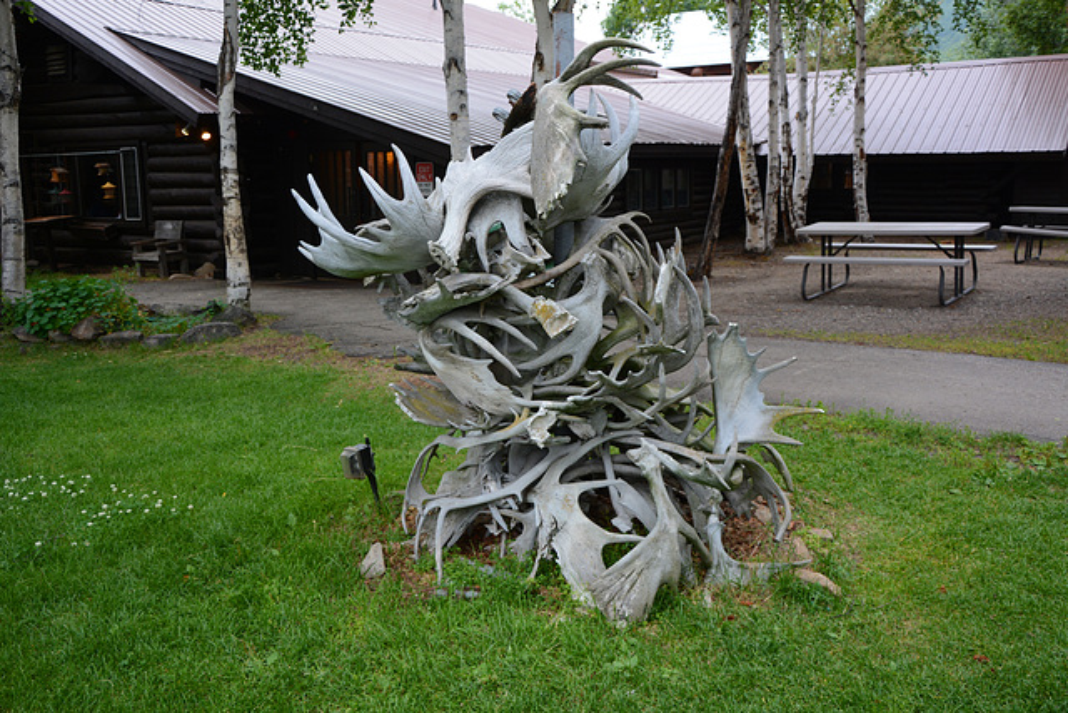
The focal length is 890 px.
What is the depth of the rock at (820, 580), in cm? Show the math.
Endpoints: (794, 571), (840, 589)
Physical size ≈ 21.2 cm
Apparent size = sqrt((840 - 794)^2 + (589 - 571)^2) = 49 px
Distance = focal length * physical size / apparent size = 890 * 21.2 / 49 = 385.1 cm
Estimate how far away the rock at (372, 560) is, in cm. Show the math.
Endpoints: (374, 542), (374, 578)
Physical size ≈ 16.8 cm
Apparent size = 578 - 542 = 36 px
Distance = focal length * physical size / apparent size = 890 * 16.8 / 36 = 415.3 cm
